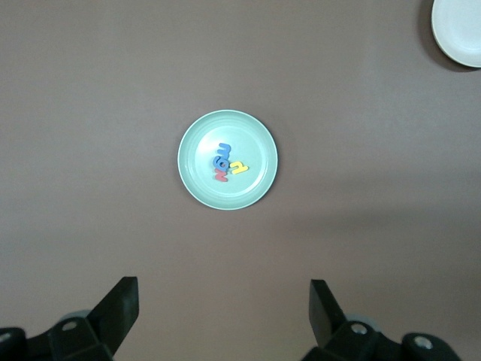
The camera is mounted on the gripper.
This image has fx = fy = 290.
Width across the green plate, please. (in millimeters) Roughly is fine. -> Just about 198 mm.
